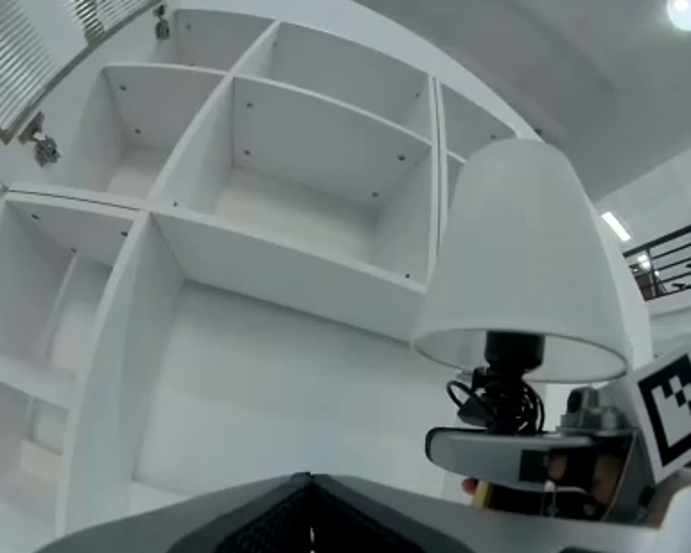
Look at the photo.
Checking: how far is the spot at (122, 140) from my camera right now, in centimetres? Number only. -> 52.3
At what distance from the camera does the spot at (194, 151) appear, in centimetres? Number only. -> 38.5
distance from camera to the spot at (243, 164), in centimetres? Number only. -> 63.1
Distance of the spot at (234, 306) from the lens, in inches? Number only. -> 20.7
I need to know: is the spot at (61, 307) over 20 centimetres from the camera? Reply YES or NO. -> YES
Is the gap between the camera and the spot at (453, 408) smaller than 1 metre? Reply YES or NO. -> YES
